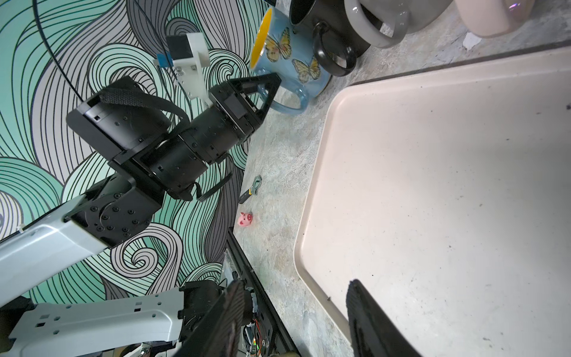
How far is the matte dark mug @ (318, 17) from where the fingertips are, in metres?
The matte dark mug @ (318, 17) is located 0.268 metres from the end effector's fingertips.
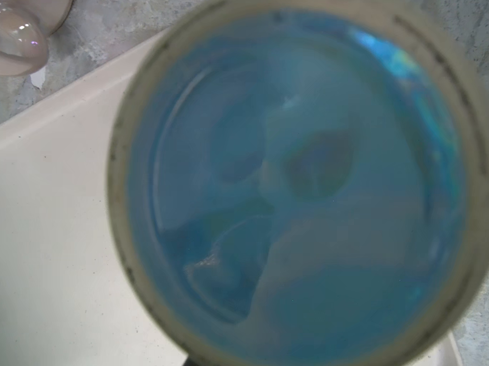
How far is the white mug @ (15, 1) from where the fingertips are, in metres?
The white mug @ (15, 1) is located 0.237 metres from the end effector's fingertips.
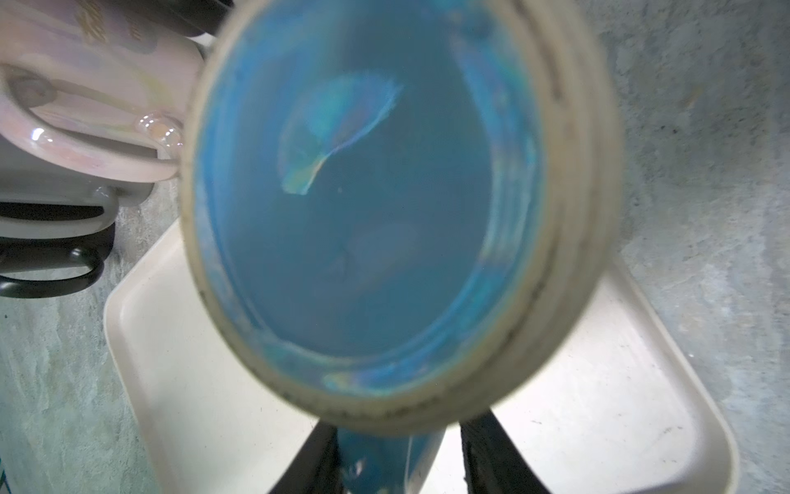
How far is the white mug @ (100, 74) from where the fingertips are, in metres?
The white mug @ (100, 74) is located 0.232 metres from the end effector's fingertips.
